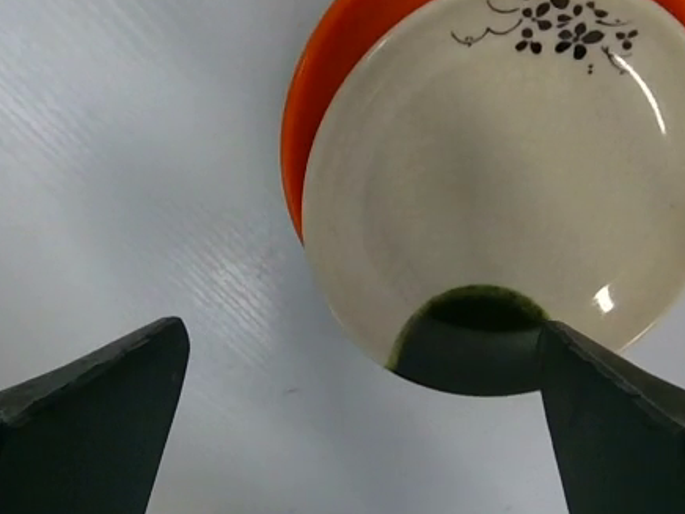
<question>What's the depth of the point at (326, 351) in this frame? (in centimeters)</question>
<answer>26.0cm.</answer>
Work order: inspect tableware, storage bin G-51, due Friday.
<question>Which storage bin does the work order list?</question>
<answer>G-51</answer>
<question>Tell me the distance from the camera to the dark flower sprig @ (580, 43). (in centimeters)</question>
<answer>19.5cm.</answer>
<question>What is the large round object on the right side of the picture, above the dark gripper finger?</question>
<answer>a cream-colored plate</answer>
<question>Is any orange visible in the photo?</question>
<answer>Yes, there is orange visible near the top.</answer>
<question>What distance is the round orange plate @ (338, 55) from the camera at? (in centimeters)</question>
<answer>18.2cm.</answer>
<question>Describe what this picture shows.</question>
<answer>A cream dish with a dark floral design sits overlapping an orange round dish on a pale surface, with two dark gripper fingers at the bottom corners and a dark rounded shape at the dish's lower edge.</answer>
